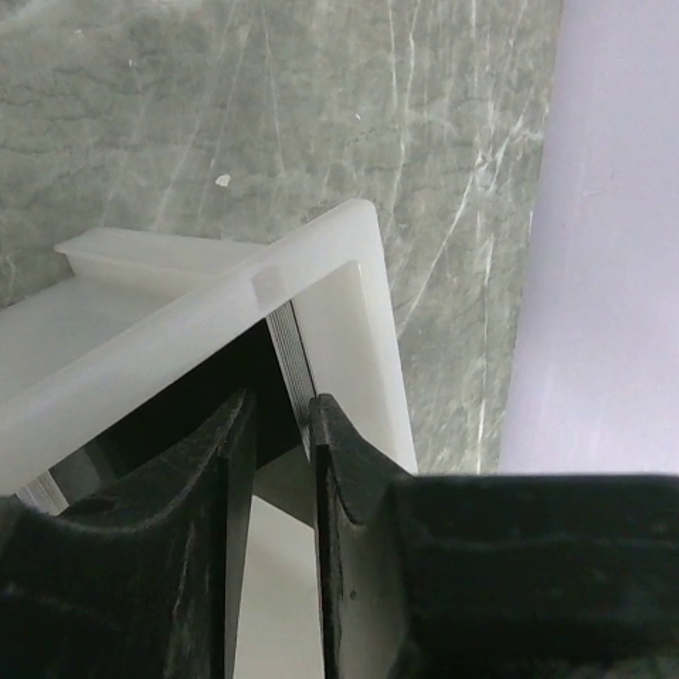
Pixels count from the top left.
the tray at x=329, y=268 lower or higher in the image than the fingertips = higher
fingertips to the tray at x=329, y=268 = 1.7 inches
